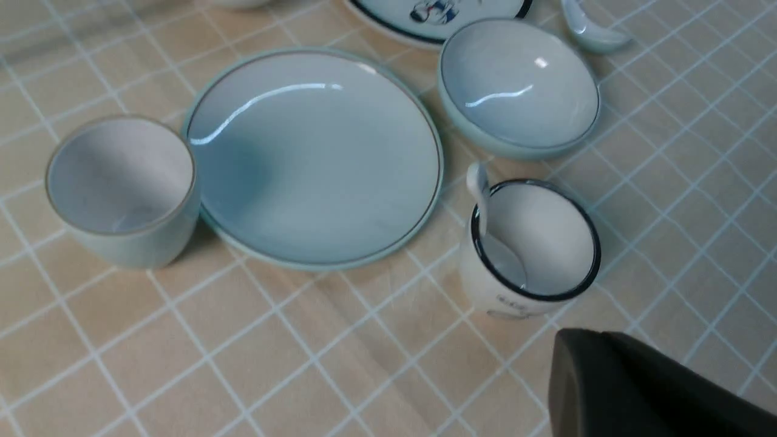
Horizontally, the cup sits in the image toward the left.
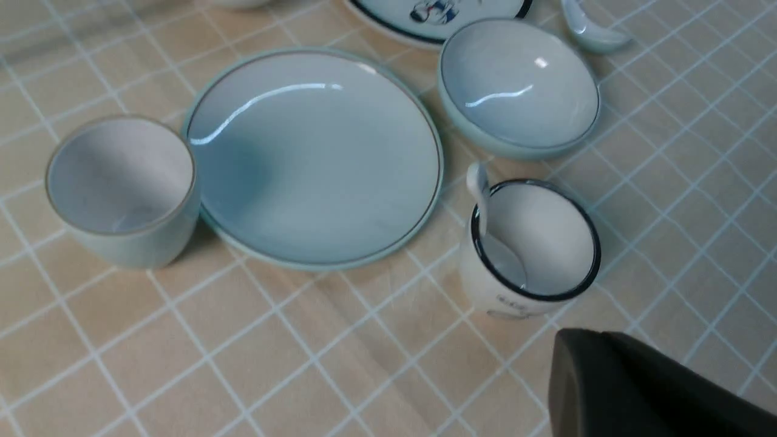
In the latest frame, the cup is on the left.
